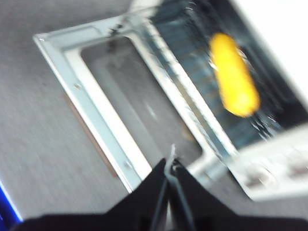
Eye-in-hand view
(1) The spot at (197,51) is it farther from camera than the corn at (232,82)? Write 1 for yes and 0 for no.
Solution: 1
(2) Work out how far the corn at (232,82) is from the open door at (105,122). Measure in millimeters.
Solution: 191
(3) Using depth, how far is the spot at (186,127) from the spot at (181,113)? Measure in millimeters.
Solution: 25
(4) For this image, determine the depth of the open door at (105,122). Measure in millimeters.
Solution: 343
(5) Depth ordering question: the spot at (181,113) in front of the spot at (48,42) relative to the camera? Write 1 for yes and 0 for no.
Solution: 0
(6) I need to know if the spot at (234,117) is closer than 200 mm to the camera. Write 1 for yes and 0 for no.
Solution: 0
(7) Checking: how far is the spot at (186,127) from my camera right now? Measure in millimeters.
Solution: 441
